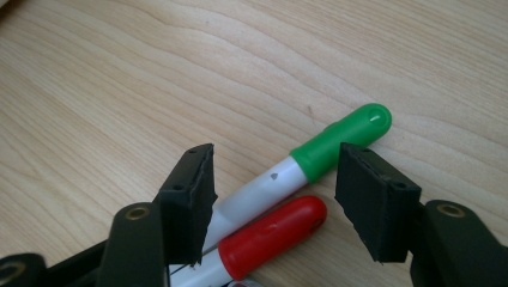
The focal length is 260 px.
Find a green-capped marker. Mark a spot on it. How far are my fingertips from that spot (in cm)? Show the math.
Where the fingertips would meet: at (273, 163), depth ≈ 11.2 cm
Green-capped marker: at (336, 140), depth ≈ 11.2 cm
Forward = object depth - fingertip depth = 11.2 - 11.2 = 0.0 cm
Right of the fingertips ≈ 2.7 cm
Down from the fingertips ≈ -1.0 cm
Total distance = sqrt(forward^2 + right^2 + down^2) = sqrt(0.0^2 + 2.7^2 + (-1.0)^2) = 2.9 cm
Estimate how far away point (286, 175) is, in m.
0.109
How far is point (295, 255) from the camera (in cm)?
11.6
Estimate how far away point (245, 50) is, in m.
0.139
